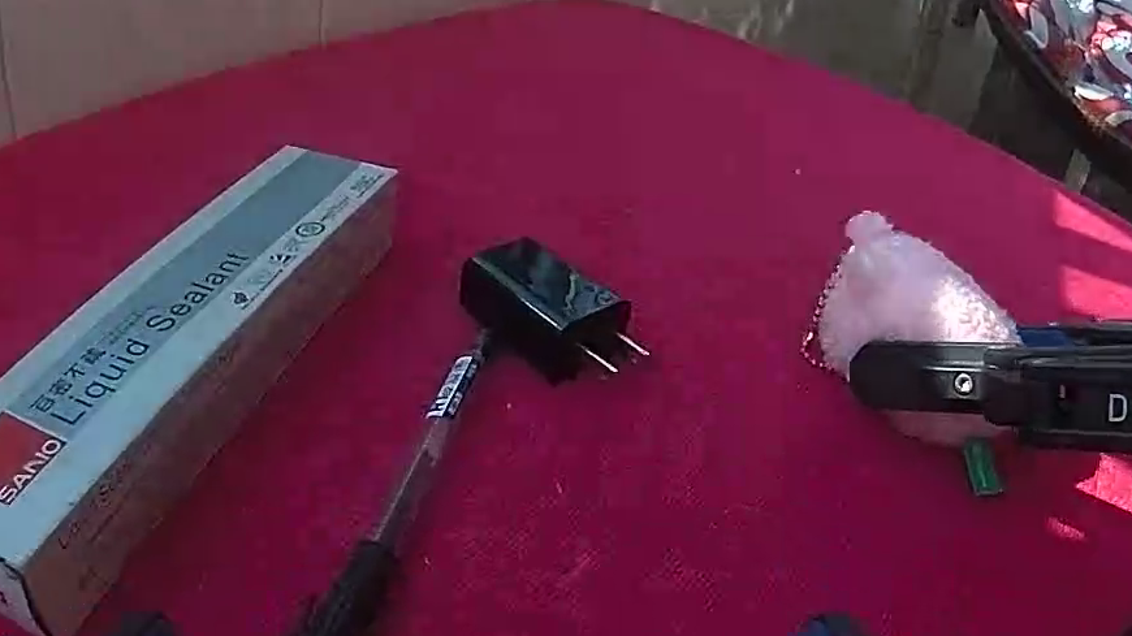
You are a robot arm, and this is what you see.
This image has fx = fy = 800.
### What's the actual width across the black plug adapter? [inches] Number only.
1.2

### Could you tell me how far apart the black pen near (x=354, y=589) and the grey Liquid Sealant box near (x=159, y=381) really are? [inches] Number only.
2.5

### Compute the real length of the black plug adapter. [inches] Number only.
2.1

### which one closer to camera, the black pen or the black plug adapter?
black pen

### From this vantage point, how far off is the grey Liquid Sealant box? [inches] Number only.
6.5

